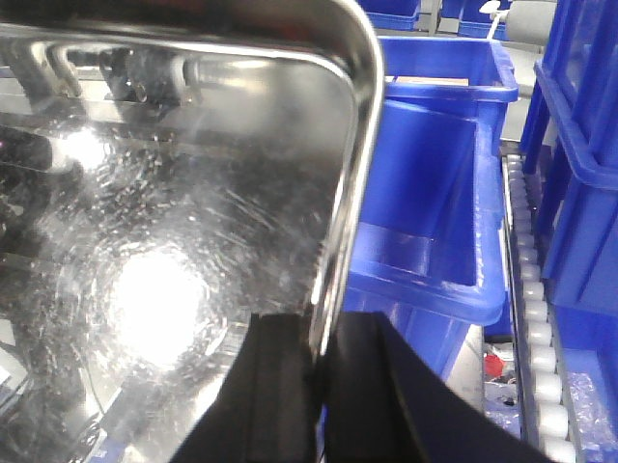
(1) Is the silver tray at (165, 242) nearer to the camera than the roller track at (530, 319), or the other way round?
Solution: silver tray
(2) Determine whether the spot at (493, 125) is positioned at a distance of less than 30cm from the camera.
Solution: Nope
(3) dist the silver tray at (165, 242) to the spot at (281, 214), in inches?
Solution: 1.9
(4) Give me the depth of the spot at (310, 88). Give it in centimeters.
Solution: 18.1
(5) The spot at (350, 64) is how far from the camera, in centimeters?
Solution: 17.2
